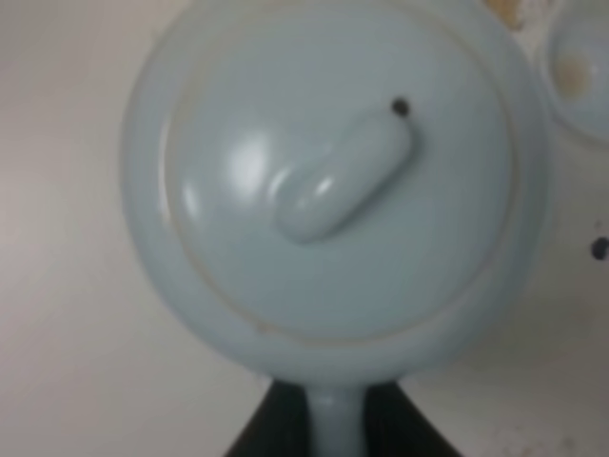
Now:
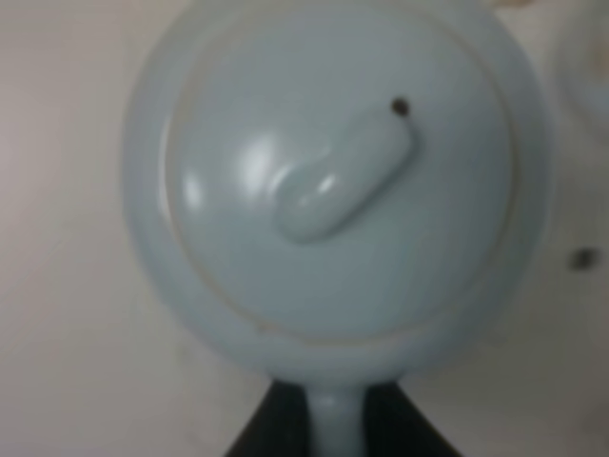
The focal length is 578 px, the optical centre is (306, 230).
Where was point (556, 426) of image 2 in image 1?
[562, 406]
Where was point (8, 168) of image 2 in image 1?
[82, 215]
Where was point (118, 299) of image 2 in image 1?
[176, 317]
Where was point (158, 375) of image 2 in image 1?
[213, 381]
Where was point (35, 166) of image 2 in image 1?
[104, 211]
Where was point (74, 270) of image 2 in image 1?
[139, 296]
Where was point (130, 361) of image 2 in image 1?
[189, 370]
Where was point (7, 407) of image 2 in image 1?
[88, 415]
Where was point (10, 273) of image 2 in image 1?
[88, 302]
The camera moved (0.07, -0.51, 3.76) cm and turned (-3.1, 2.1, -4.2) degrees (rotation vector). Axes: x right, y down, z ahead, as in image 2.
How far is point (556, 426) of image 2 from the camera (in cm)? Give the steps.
Same point in image 1: (562, 406)
Lens distortion: small
Without the rotation = (562, 406) rotated by (3.1, -2.1, 4.2) degrees = (521, 387)
Disparity in y = 387 - 426 = -39 px
Pixels from centre = 387 - 230 = 157 px
Depth = (focal length * move down - pixels from centre * move ahead) / disparity = (578 * (-0.51) - 157 * 3.76) / (-39) = (-294.78 - 590.32) / (-39) = -885.1 / (-39) = 22.7 cm
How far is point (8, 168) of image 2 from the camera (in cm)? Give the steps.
Same point in image 1: (82, 215)
Lens distortion: small
Without the rotation = (82, 215) rotated by (3.1, -2.1, 4.2) degrees = (59, 166)
Disparity in x = 59 - 8 = 51 px
Pixels from centre = 59 - 306 = -247 px
Depth = (focal length * move right - pixels from centre * move ahead) / disparity = (578 * 0.07 - (-247) * 3.76) / 51 = (40.46 - (-928.72)) / 51 = 969.18 / 51 = 19.0 cm
